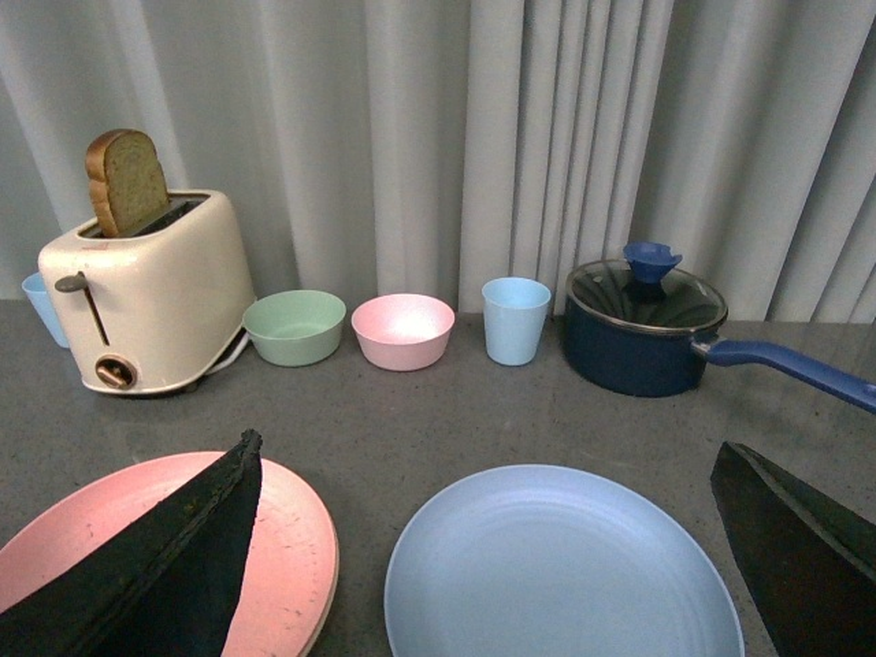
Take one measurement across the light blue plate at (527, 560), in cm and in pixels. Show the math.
Actual size ≈ 21.9 cm
Edges: (390, 561), (709, 561)
Apparent size = 709 − 390 = 319 px
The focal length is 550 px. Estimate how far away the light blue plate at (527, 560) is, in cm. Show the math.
Distance from the camera = focal length × actual size / apparent size = 550 × 21.9 / 319 = 37.8 cm
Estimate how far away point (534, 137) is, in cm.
60.3
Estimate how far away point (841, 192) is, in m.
0.622
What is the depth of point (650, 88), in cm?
57.8
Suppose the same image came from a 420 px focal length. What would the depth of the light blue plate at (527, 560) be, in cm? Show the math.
Distance from the camera = focal length × actual size / apparent size = 420 × 21.9 / 319 = 28.8 cm
